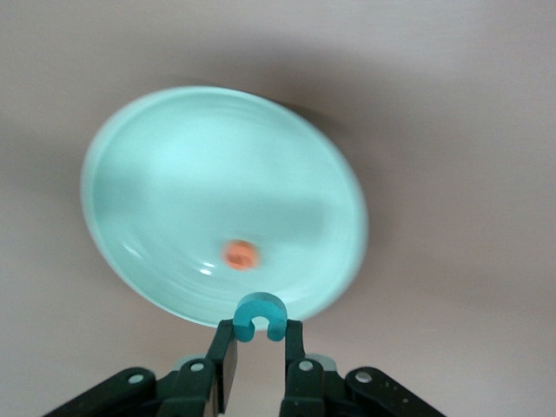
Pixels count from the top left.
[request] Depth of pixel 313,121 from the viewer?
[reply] I'd estimate 0.220 m.
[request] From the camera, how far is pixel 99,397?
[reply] 0.099 m, roughly.
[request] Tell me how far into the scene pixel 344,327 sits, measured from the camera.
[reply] Its depth is about 0.306 m.
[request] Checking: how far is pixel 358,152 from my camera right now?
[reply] About 0.228 m.
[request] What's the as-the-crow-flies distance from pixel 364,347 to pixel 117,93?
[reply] Looks like 0.294 m.
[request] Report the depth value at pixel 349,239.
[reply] 0.238 m, roughly.
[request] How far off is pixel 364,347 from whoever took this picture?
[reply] It's about 0.316 m away.
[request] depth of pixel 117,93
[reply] It's about 0.224 m away.
